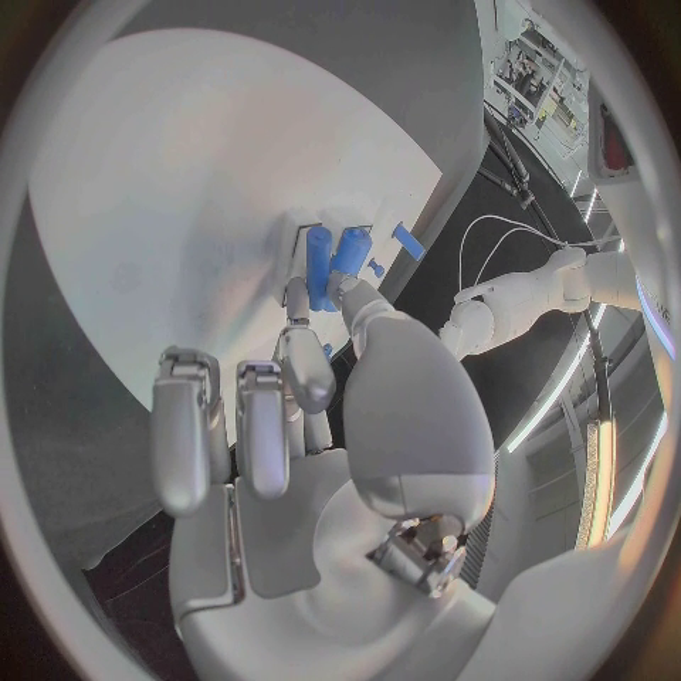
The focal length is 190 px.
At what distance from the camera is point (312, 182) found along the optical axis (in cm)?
9.7

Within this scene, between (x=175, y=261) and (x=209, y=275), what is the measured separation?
0.021 m

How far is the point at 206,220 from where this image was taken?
67mm

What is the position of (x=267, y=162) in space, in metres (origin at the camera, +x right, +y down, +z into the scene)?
(-0.030, -0.065, 0.070)

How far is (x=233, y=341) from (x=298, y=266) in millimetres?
70

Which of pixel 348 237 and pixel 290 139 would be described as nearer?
pixel 290 139

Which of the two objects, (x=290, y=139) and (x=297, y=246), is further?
(x=297, y=246)

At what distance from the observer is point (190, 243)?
0.067 meters

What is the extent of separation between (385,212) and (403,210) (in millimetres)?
54

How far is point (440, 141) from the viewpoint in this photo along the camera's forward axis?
0.163m

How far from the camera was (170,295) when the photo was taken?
73mm

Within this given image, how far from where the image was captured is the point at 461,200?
1.692 ft

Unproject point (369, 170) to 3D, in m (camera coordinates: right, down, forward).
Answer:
(0.027, -0.103, 0.123)

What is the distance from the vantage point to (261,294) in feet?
0.428

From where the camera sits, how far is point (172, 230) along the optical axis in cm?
5.7

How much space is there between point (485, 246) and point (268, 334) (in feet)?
2.451

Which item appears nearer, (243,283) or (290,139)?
(290,139)

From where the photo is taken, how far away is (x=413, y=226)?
29.0cm

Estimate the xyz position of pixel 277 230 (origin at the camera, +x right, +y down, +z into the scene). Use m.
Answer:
(-0.033, -0.051, 0.103)

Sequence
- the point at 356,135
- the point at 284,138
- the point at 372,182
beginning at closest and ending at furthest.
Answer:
the point at 284,138 < the point at 356,135 < the point at 372,182

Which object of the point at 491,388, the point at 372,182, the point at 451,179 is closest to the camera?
the point at 372,182

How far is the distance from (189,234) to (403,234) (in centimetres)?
22.0

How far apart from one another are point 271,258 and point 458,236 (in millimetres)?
726
